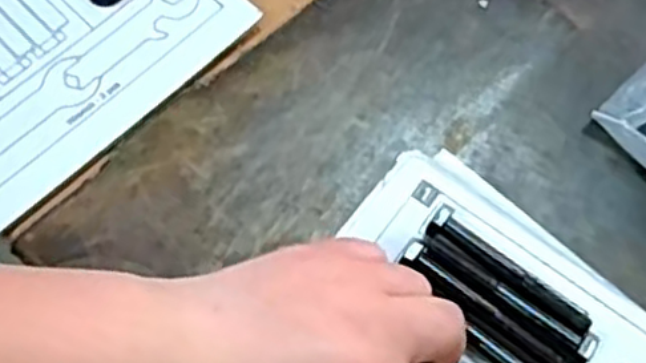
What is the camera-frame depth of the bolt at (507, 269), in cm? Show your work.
Edges: (432, 220), (589, 328)
Actual size across the view ≈ 8.4 cm
Apparent size = sqrt((589 - 432)^2 + (328 - 220)^2) = 191 px
Focal length ≈ 840 px
Distance = focal length * actual size / apparent size = 840 * 8.4 / 191 = 36.9 cm
